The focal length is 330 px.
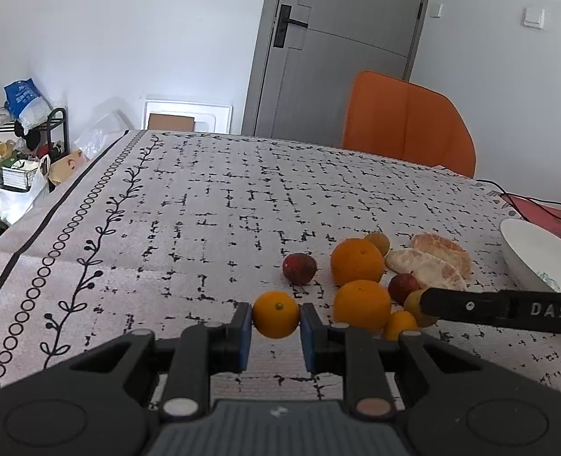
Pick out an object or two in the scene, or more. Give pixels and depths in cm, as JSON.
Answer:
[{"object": "small mandarin", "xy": [276, 314], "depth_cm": 13.8}]

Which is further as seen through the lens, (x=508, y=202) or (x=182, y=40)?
(x=182, y=40)

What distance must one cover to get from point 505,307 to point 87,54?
1892mm

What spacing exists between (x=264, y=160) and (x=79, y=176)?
24.5 cm

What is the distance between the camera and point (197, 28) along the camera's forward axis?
4.555 ft

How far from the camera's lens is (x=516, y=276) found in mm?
287

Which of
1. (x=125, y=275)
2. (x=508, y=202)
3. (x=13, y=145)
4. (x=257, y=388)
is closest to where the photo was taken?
(x=257, y=388)

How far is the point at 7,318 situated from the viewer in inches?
5.86

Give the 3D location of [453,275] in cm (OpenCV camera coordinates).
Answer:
(15.3, 4.1, 26.0)

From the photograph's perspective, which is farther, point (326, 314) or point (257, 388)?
point (326, 314)

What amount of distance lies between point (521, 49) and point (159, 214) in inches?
53.86

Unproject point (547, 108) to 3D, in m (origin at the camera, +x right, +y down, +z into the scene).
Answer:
(0.921, -0.417, 0.798)

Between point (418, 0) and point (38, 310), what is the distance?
2073mm

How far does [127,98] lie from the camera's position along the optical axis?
1.509 metres

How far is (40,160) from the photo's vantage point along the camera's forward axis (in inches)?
47.63

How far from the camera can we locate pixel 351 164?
1.661ft

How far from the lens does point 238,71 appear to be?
154.8 centimetres

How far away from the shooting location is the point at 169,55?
1.435 metres
